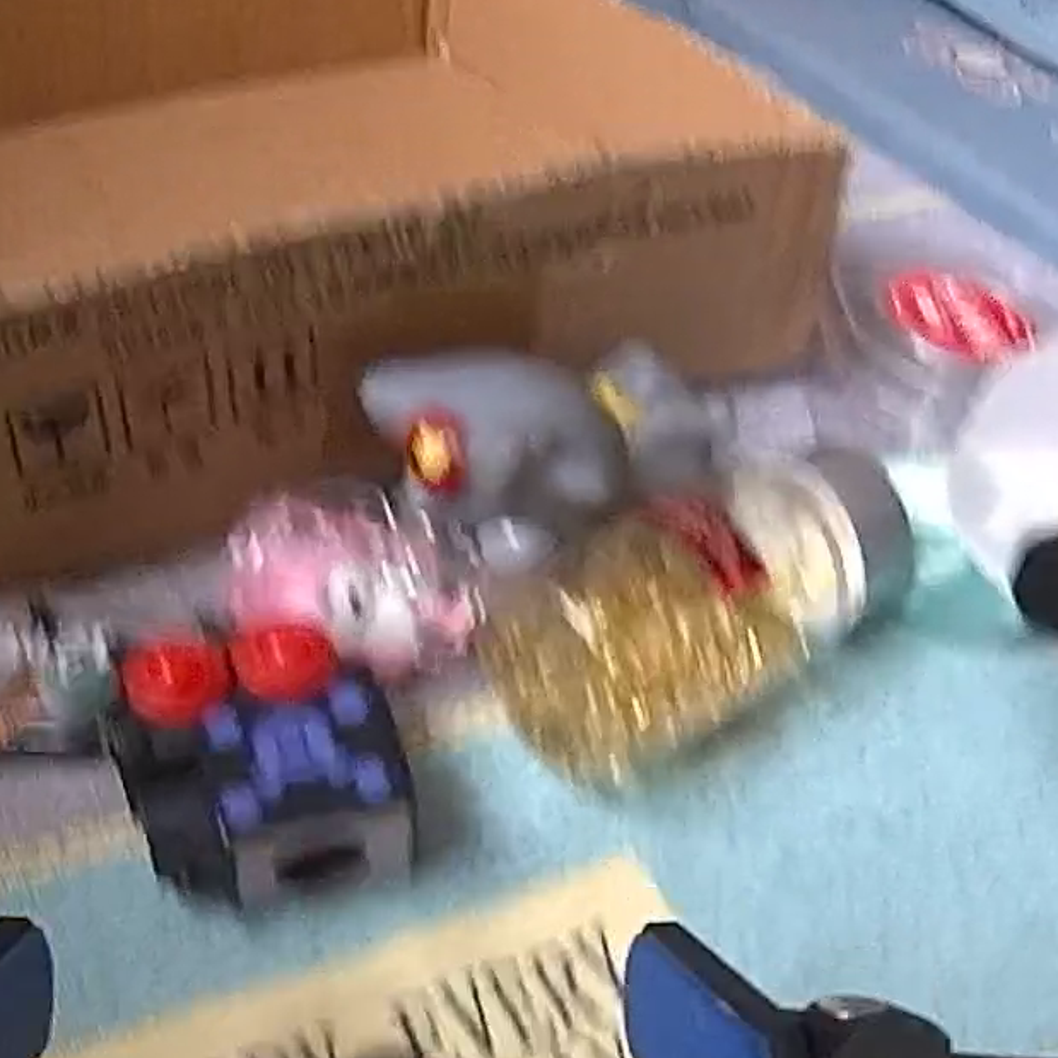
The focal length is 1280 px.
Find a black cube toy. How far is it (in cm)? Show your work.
Location: (265, 771)
Endpoints: (125, 790), (398, 731)
Span in the image = sqrt((398 - 125)**2 + (790 - 731)**2) = 279 px
Real span ~ 5.0 cm
Distance from the camera = focal length * real span / span in the image = 1280 * 5.0 / 279 = 22.9 cm
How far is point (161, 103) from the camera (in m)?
0.46
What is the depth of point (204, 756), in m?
0.23
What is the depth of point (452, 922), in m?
0.23
